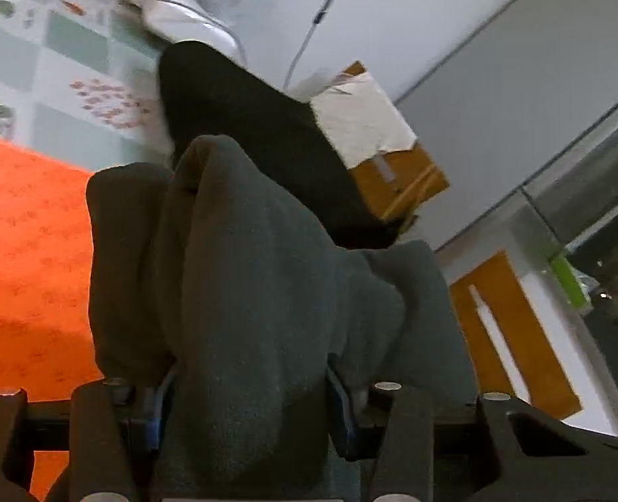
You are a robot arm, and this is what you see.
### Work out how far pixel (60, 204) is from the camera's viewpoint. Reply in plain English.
Maybe 14 inches.

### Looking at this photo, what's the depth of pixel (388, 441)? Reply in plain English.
I'd say 3 inches.

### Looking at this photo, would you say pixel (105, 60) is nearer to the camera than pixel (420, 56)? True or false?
True

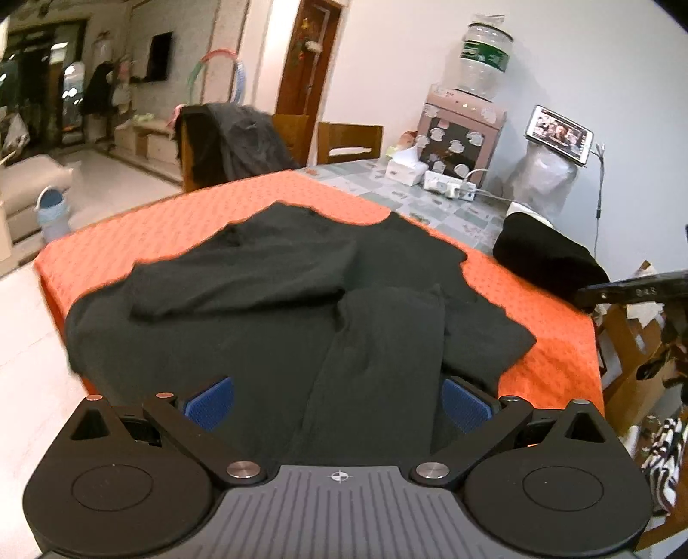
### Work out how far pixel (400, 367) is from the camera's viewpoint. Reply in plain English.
Maybe 12 inches.

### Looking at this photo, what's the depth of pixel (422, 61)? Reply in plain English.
I'd say 40 inches.

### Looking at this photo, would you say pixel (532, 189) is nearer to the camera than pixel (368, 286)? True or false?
False

